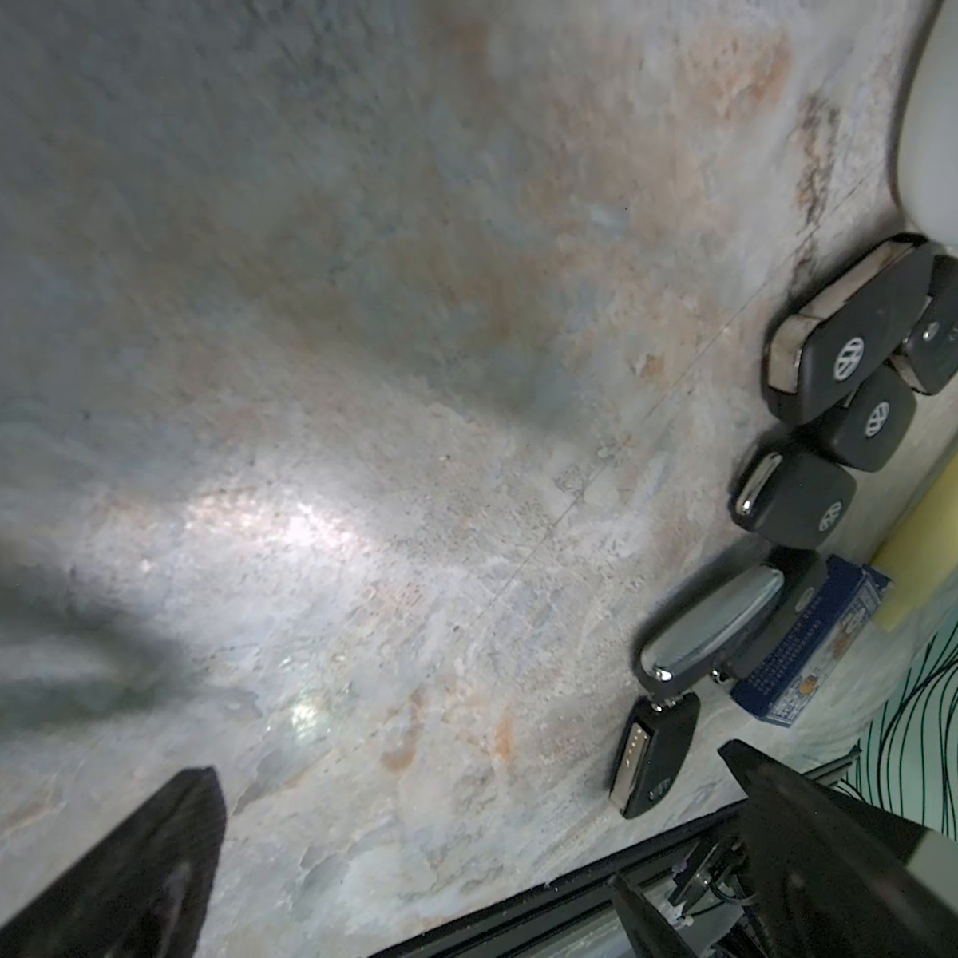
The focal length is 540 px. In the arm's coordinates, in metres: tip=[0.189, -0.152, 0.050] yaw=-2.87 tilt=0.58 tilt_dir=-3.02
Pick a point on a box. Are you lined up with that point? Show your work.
Box: at (773, 693)
Going straight down, the gripper lands at: (380, 629)
Error right in the picture ≈ 0.199 m
Error up in the picture ≈ -0.140 m
Picture right, in the arm's axes = (cos(yaw), sin(yaw)) = (cos(-2.87), sin(-2.87)) = (-0.963, -0.268)
Picture up, in the arm's axes = (-sin(yaw), cos(yaw)) = (0.268, -0.963)
Move = error right · picture right + error up · picture up = 0.199 · (-0.963, -0.268) + (-0.140) · (0.268, -0.963) = (-0.229, 0.081) m
Goal = tip + move = (0.189, -0.152) + (-0.229, 0.081) = (-0.040, -0.071) m
Distance to move = √((-0.229)² + 0.081²) = 0.243 m
Lined up (within 0.02 m)? 0.243 ≥ 0.02, so no
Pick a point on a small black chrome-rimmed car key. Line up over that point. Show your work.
Small black chrome-rimmed car key: at (794, 493)
Going straight down, the gripper lands at: (380, 629)
Error right in the picture ≈ 0.148 m
Error up in the picture ≈ -0.007 m (as if seen from straight overhead; perspective puts the point's pixel above the landing spot)
Picture right, in the arm's axes = (cos(yaw), sin(yaw)) = (cos(-2.87), sin(-2.87)) = (-0.963, -0.268)
Picture up, in the arm's axes = (-sin(yaw), cos(yaw)) = (0.268, -0.963)
Move = error right · picture right + error up · picture up = 0.148 · (-0.963, -0.268) + (-0.007) · (0.268, -0.963) = (-0.144, -0.033) m
Goal = tip + move = (0.189, -0.152) + (-0.144, -0.033) = (0.045, -0.185) m
Distance to move = √((-0.144)² + (-0.033)²) = 0.148 m
Lined up already (within 0.02 m)? 0.148 ≥ 0.02, so no
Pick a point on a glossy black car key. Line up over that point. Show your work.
Glossy black car key: at (661, 723)
Going straight down, the gripper lands at: (380, 629)
Error right in the picture ≈ 0.107 m
Error up in the picture ≈ -0.098 m
Picture right, in the arm's axes = (cos(yaw), sin(yaw)) = (cos(-2.87), sin(-2.87)) = (-0.963, -0.268)
Picture up, in the arm's axes = (-sin(yaw), cos(yaw)) = (0.268, -0.963)
Move = error right · picture right + error up · picture up = 0.107 · (-0.963, -0.268) + (-0.098) · (0.268, -0.963) = (-0.129, 0.066) m
Goal = tip + move = (0.189, -0.152) + (-0.129, 0.066) = (0.060, -0.086) m
Distance to move = √((-0.129)² + 0.066²) = 0.145 m
Lined up already (within 0.02 m)? 0.145 ≥ 0.02, so no
